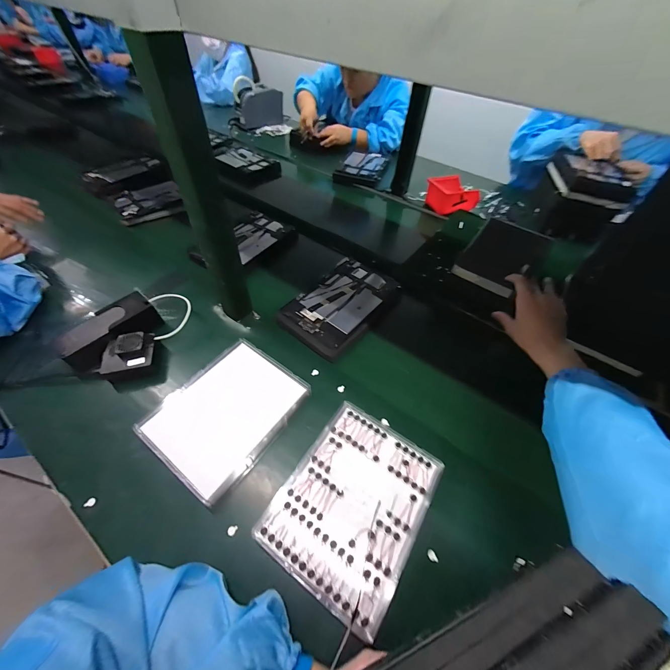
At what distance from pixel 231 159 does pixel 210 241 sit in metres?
0.758

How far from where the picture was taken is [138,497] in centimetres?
40.2

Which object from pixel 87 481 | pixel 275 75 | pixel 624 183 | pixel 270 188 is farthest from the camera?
pixel 275 75

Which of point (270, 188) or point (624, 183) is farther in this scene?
point (270, 188)

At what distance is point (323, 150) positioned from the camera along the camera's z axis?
116.8 cm

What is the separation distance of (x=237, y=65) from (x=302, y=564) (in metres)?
1.977

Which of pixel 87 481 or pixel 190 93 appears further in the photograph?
pixel 87 481

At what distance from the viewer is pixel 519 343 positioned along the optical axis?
1.515ft

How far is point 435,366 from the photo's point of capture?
24.43 inches

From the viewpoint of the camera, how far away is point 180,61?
11.65 inches

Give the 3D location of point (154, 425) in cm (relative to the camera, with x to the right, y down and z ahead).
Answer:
(-26.8, 13.4, 42.4)

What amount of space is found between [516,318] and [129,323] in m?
0.667

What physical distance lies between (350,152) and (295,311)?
843 mm

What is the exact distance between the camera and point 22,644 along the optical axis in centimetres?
22.4

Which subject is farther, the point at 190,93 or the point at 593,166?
the point at 593,166

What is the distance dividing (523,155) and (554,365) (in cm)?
89.8

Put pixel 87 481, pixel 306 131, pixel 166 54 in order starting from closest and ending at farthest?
pixel 166 54 → pixel 87 481 → pixel 306 131

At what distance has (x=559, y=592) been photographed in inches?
7.61

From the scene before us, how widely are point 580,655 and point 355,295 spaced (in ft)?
1.762

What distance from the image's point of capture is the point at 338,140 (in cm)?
106.2

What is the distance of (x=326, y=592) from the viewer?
1.041ft

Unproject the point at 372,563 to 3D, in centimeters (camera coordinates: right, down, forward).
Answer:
(4.5, 26.8, 33.5)

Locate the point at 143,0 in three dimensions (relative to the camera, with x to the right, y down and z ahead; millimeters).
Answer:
(-171, -299, 255)
